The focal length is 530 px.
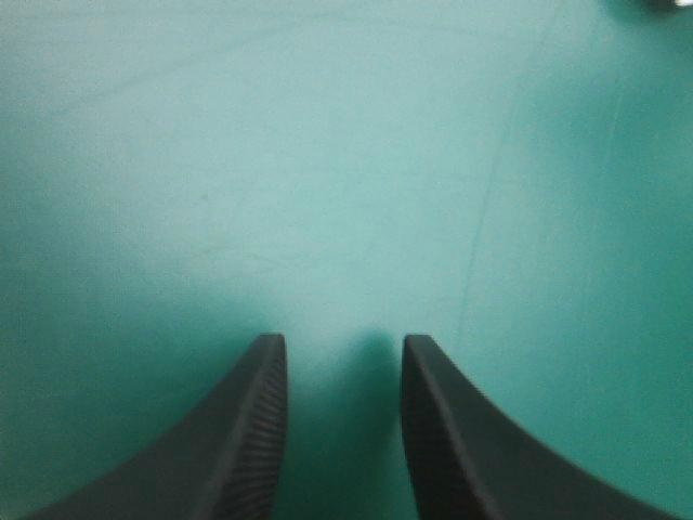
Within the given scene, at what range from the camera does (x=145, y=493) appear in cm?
6.3

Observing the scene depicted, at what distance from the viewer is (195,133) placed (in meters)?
0.132

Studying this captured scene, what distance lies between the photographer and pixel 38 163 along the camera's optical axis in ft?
0.405

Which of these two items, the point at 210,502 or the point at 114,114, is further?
the point at 114,114

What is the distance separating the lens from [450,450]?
0.250ft

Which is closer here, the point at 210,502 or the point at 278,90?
the point at 210,502

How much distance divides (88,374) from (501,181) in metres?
0.115

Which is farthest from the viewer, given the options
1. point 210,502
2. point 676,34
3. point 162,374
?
point 676,34

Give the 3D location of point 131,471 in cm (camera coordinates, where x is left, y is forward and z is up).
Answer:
(2.6, 6.8, -3.0)

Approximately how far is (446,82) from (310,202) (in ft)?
0.172

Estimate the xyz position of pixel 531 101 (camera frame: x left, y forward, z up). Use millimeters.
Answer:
(-55, 156, 38)

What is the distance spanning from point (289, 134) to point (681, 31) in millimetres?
132

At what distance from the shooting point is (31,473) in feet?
0.380

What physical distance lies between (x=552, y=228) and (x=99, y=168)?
0.120 meters

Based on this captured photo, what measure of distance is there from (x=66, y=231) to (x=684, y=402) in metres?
0.172

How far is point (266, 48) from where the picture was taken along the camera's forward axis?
0.139 metres

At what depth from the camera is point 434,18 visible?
0.500 feet

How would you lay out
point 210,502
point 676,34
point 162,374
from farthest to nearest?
point 676,34, point 162,374, point 210,502

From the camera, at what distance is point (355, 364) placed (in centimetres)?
13.5

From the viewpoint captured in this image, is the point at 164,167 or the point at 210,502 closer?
the point at 210,502

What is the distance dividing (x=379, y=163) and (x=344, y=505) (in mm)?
86

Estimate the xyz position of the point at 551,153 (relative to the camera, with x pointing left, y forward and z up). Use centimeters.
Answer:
(-6.1, 15.6, 2.3)

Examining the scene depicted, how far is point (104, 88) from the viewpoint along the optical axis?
0.422 feet
